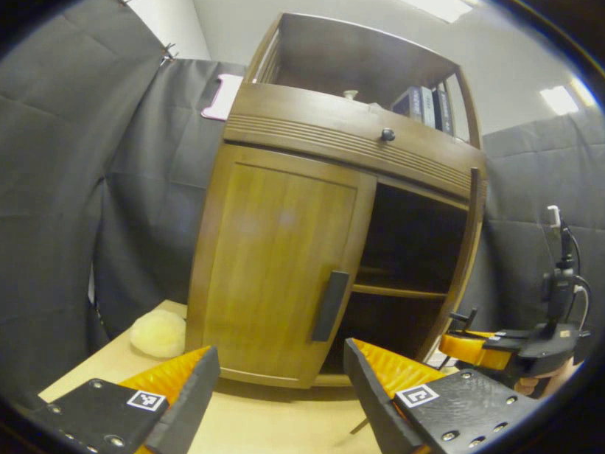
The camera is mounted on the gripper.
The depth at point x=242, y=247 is 38.3 cm.
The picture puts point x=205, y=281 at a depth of 37.9 cm.
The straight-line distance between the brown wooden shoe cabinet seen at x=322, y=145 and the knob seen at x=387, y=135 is 13.1 cm.
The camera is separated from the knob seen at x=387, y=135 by 39.0 cm.
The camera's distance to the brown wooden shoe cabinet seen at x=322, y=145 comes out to 38.3 cm.
